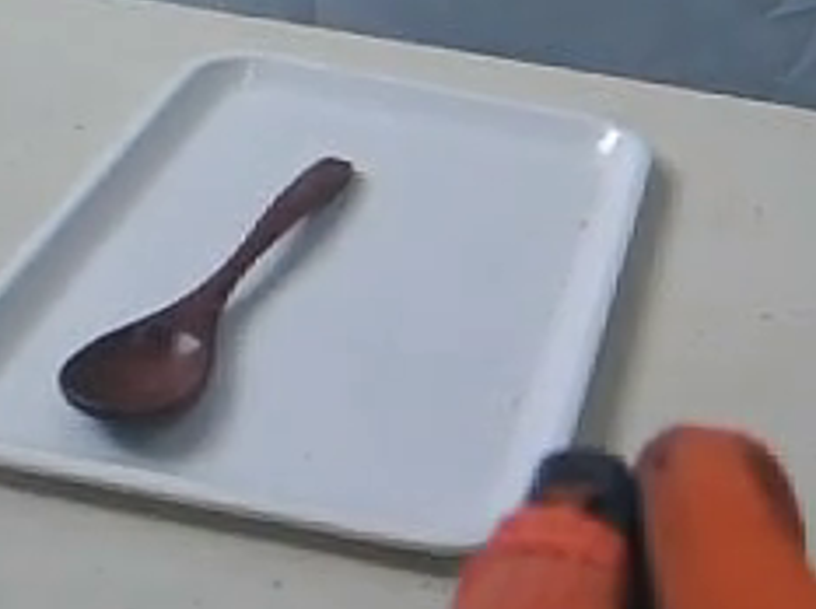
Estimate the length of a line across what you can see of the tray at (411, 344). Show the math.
True span ≈ 19.3 cm
Edge pixels: (33, 242), (596, 352)
Span in pixels = √((596 - 33)² + (352 - 242)²) = 574 px
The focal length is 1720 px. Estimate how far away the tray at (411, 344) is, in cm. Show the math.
Depth = focal length × true span / span in pixels = 1720 × 19.3 / 574 = 57.8 cm
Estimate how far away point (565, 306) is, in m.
0.598
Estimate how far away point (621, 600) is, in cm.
9.7
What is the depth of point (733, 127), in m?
0.731
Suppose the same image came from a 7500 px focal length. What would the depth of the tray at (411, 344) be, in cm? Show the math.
Depth = focal length × true span / span in pixels = 7500 × 19.3 / 574 = 252.2 cm
